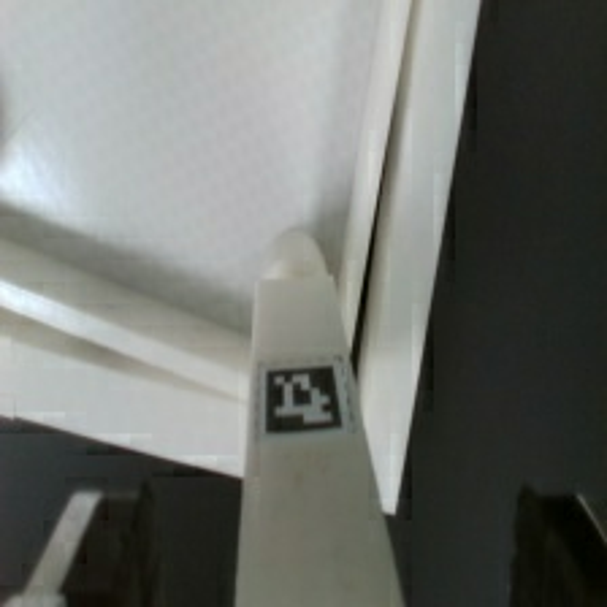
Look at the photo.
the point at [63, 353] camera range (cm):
18.3
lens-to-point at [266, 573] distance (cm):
8.2
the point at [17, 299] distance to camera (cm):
17.9
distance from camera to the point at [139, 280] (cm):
20.7
